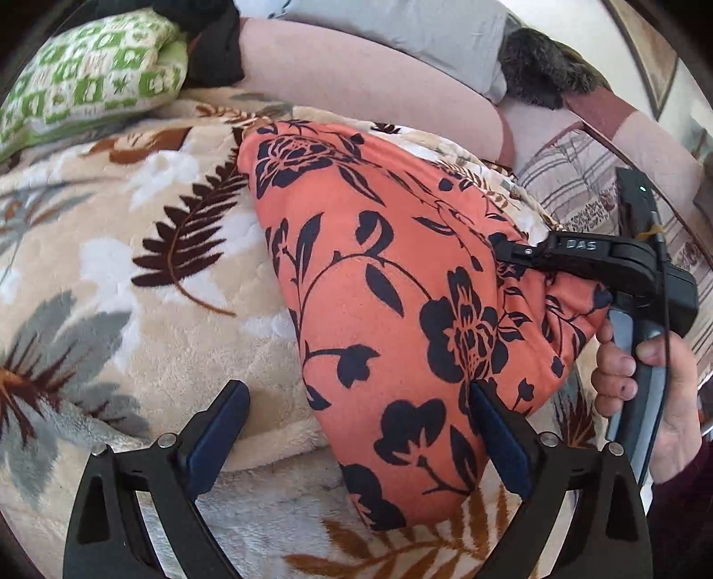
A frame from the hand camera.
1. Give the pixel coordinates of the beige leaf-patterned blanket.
(133, 276)
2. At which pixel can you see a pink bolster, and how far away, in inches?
(366, 84), 14 in
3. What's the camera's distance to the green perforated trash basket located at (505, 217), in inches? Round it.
Not visible
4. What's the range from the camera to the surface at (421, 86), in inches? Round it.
About 16 in
